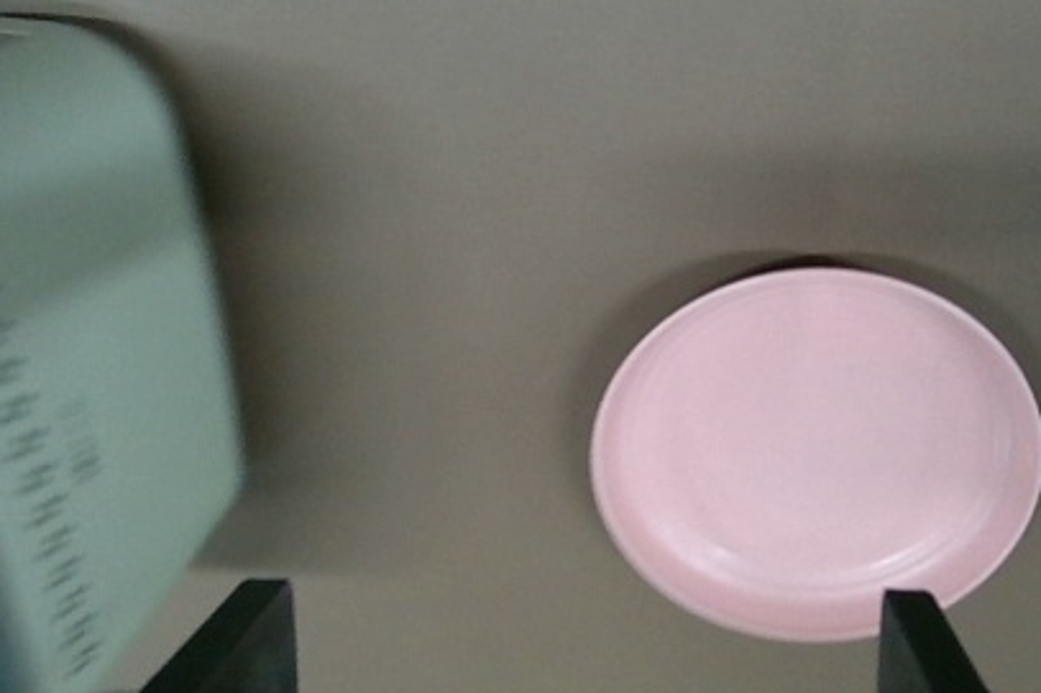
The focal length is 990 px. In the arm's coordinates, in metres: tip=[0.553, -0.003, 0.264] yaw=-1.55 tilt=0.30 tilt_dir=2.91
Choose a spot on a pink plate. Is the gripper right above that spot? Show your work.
Pink plate: pixel (817, 441)
Where the gripper would land: (675, 175)
Error right in the image ≈ 0.064 m
Error up in the image ≈ -0.128 m
Image right, in the arm's axes = (cos(yaw), sin(yaw)) = (cos(-1.55), sin(-1.55)) = (0.021, -1.000)
Image up, in the arm's axes = (-sin(yaw), cos(yaw)) = (1.000, 0.021)
Move = error right × image right + error up × image up = 0.064 × (0.021, -1.000) + (-0.128) × (1.000, 0.021) = (-0.127, -0.067) m
Target = tip + move = (0.553, -0.003) + (-0.127, -0.067) = (0.426, -0.070) m
Distance to move = √((-0.127)² + (-0.067)²) = 0.144 m
Lined up (within 0.02 m)? 0.144 ≥ 0.02, so no
